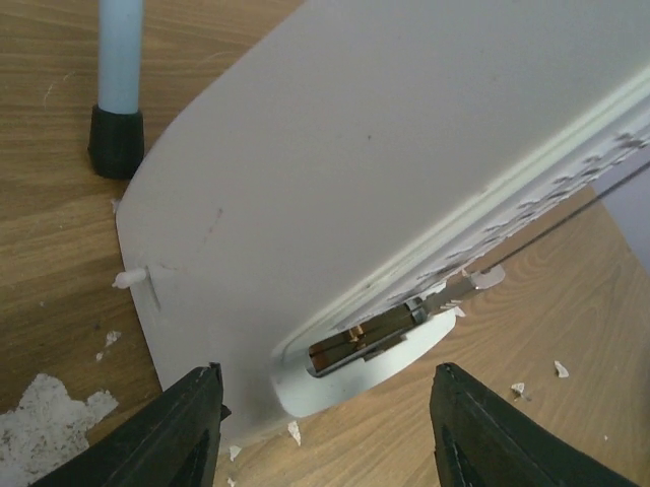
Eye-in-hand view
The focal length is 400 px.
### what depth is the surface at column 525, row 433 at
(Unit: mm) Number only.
61

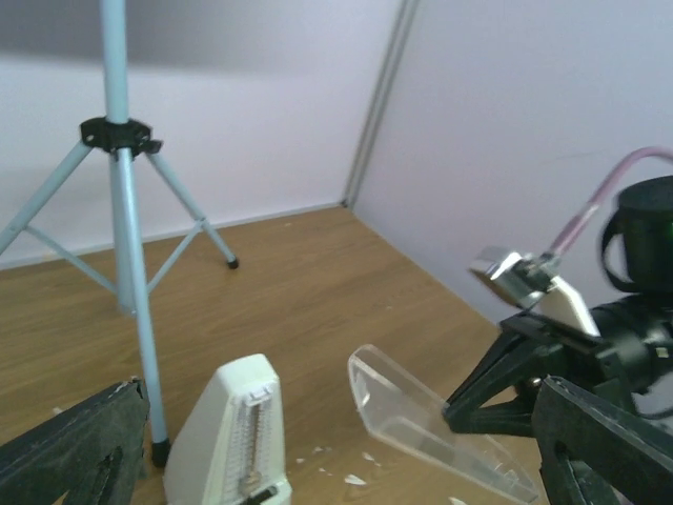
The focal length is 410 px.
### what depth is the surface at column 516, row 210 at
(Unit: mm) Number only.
728

